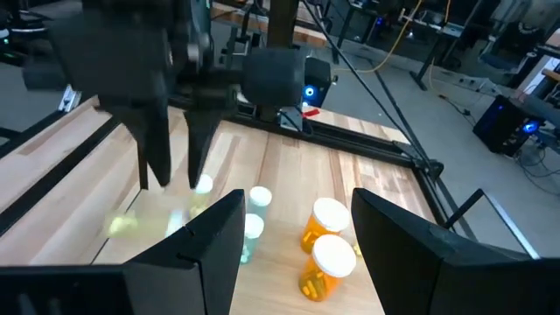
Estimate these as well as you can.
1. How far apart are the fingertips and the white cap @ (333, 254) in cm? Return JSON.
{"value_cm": 20.1}
